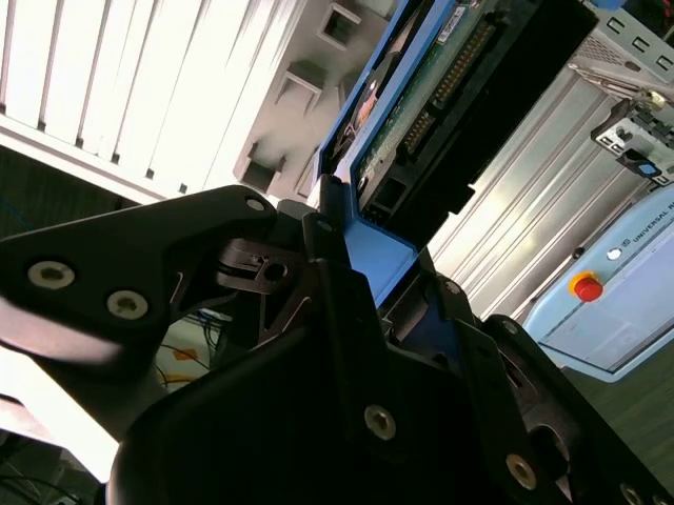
<question>What is the distance between the camera and the surface at (17, 348)?</question>
<answer>6.5 cm</answer>
<question>Is the surface at (232, 82) or is the surface at (215, 202) the farther one from the camera?</question>
<answer>the surface at (232, 82)</answer>
<question>The surface at (282, 100) or the surface at (476, 18), which one's closer?</question>
<answer>the surface at (476, 18)</answer>
<question>Find the depth of the surface at (472, 169).</question>
<answer>12.0 cm</answer>
<question>Where along the depth axis is the surface at (424, 316), counting from the camera?</question>
<answer>12.3 cm</answer>
